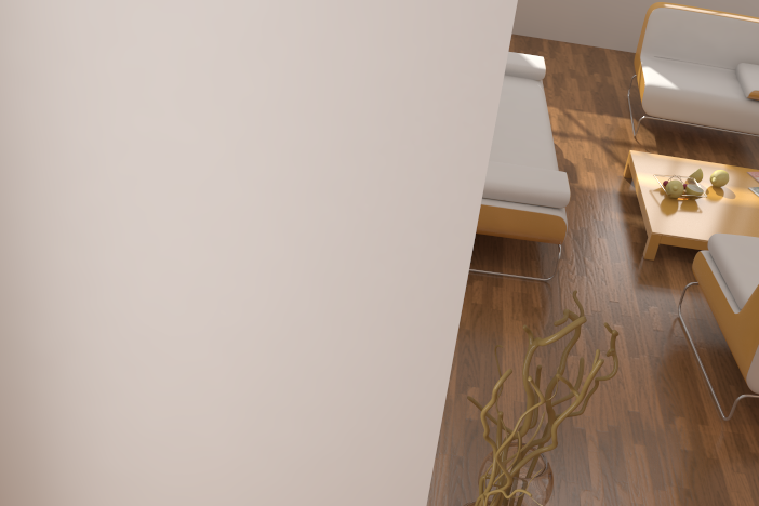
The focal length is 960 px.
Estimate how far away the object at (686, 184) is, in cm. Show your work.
Endpoints: (660, 188), (706, 189)
Actual size ≈ 24.0 cm
Size in pixels = √((706 − 660)² + (189 − 188)²) = 46 px
Depth = focal length × actual size / size in pixels = 960 × 24.0 / 46 = 500.9 cm
